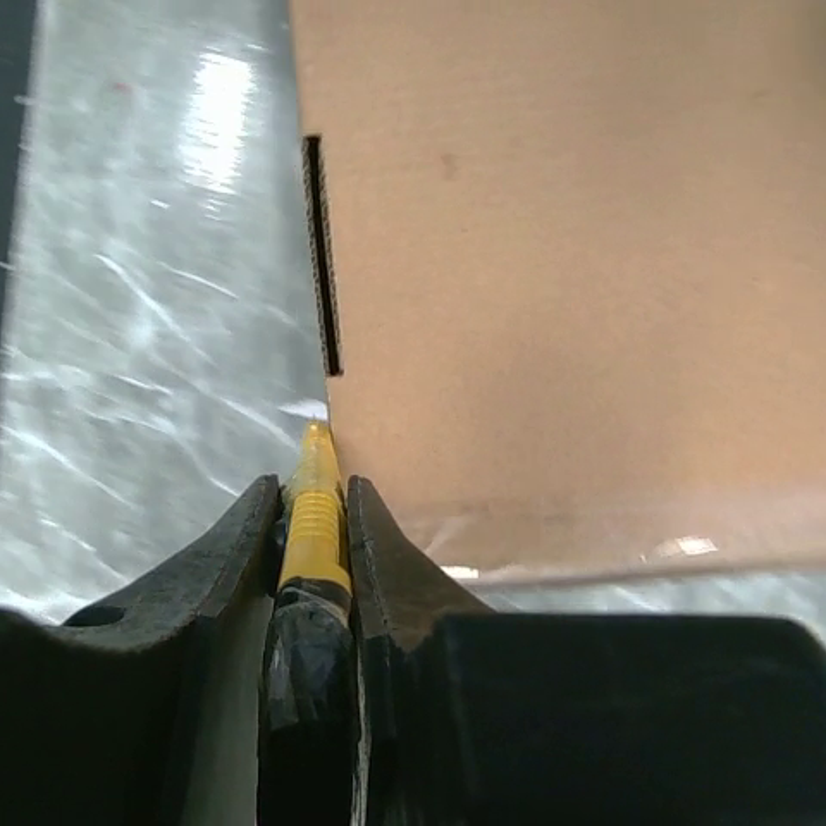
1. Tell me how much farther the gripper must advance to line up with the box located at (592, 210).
Approx. 0.096 metres.
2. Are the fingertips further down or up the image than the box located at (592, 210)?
Down.
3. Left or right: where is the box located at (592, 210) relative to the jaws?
Right.
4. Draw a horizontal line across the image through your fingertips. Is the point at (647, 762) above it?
No.
